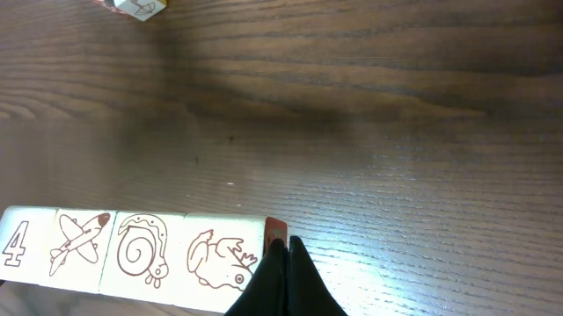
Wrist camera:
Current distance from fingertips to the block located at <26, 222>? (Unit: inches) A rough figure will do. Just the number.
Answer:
4
